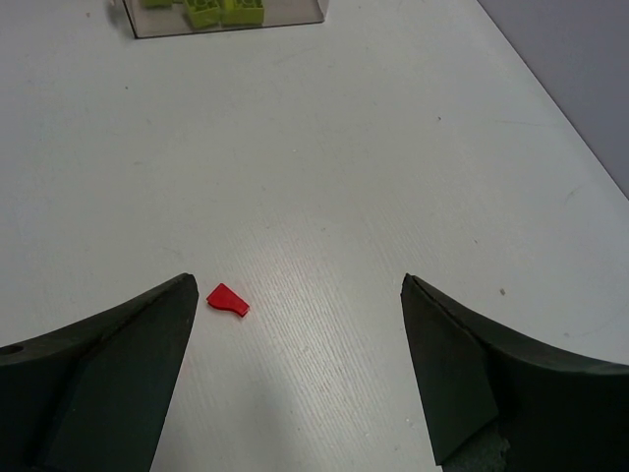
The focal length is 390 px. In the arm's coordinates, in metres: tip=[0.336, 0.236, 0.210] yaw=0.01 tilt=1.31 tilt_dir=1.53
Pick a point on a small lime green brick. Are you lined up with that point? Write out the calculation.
Small lime green brick: at (203, 19)
Going straight down, the gripper lands at: (266, 353)
Gap right in the picture ≈ -0.092 m
Gap up in the picture ≈ 0.356 m
Picture right, in the arm's axes = (cos(yaw), sin(yaw)) = (cos(0.01), sin(0.01)) = (1.000, 0.010)
Picture up, in the arm's axes = (-sin(yaw), cos(yaw)) = (-0.010, 1.000)
Move = gap right × picture right + gap up × picture up = -0.092 × (1.000, 0.010) + 0.356 × (-0.010, 1.000) = (-0.096, 0.355) m
Target = tip + move = (0.336, 0.236) + (-0.096, 0.355) = (0.240, 0.591) m
Length of the move = √((-0.096)² + 0.355²) = 0.368 m
Lined up (within 0.02 m)? 0.368 ≥ 0.02, so no
